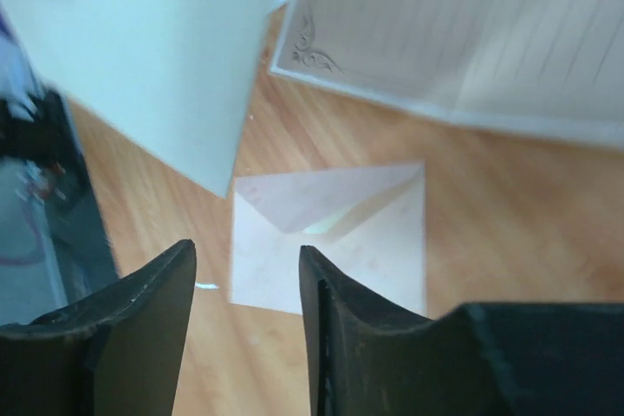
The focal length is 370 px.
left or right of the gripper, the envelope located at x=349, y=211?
right

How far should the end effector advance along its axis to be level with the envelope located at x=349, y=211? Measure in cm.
8.8 cm

